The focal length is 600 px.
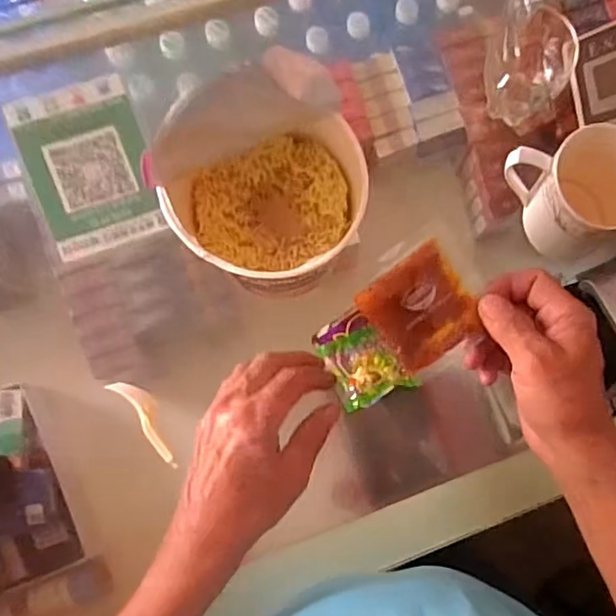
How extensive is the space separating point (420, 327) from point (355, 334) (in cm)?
11.2

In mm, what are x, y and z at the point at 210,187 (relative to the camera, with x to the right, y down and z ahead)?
(-67, -83, 487)

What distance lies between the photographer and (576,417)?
339mm

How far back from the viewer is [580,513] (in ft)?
1.176

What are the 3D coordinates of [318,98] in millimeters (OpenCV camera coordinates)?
(11, -128, 417)

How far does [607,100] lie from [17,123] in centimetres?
50.1

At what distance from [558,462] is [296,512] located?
0.413 meters

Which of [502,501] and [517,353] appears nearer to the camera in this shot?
[517,353]

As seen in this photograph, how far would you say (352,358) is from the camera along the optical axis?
507 mm

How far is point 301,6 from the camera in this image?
935 millimetres

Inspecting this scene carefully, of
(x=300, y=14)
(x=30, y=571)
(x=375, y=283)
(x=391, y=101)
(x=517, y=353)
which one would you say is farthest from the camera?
(x=300, y=14)

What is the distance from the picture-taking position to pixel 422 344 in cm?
40.7

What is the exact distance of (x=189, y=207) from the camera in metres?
0.485

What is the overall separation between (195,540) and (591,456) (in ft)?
0.825

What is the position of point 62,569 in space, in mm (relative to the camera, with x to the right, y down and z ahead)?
(-269, 294, 667)

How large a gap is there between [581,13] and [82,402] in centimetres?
78.1

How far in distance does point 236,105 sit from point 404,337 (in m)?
0.170

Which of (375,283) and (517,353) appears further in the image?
(375,283)

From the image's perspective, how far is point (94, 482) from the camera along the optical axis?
763mm

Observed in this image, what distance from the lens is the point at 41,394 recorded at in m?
0.744

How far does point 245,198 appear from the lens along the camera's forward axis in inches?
18.91

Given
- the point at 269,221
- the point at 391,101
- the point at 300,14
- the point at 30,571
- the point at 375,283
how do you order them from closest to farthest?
the point at 375,283, the point at 269,221, the point at 30,571, the point at 391,101, the point at 300,14

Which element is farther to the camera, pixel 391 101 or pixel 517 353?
pixel 391 101
